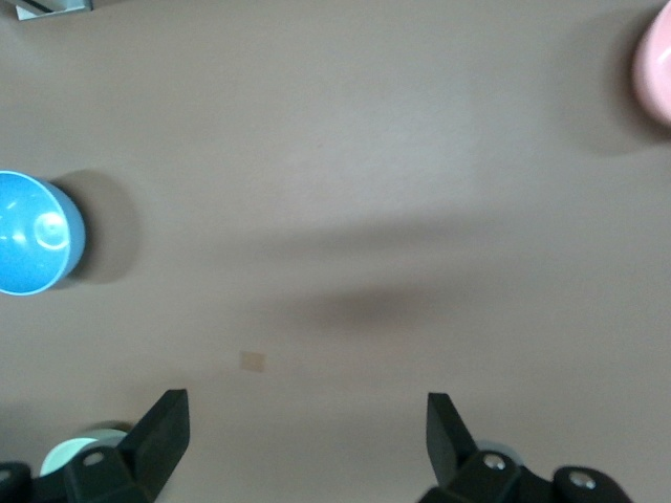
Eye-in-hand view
Prompt: Say the depth of point (362, 222). No need to be exact.
Response: 0.44m

Prompt: Say the depth of point (450, 418). No need to be exact.
Response: 0.13m

Prompt: Say the depth of point (213, 387). No need to be exact.
Response: 0.49m

Prompt: Say the depth of point (29, 479). No need to be exact.
Response: 0.10m

